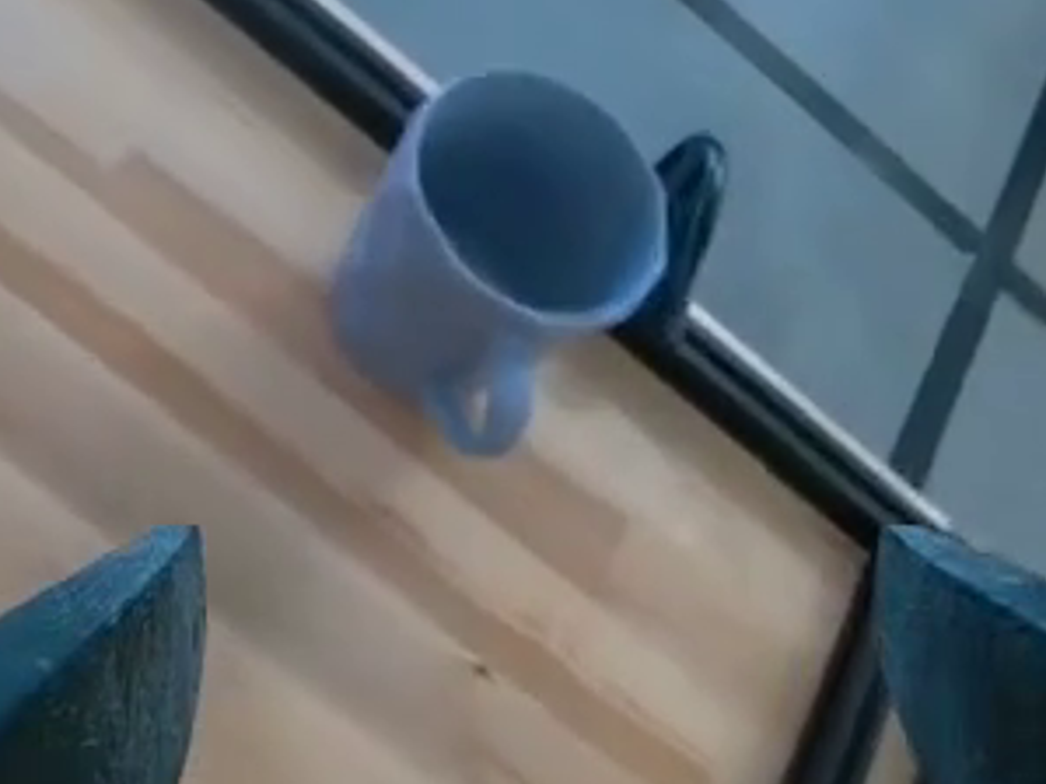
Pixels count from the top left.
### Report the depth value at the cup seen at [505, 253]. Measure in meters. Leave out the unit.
0.405

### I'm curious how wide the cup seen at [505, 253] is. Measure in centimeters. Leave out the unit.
7.6

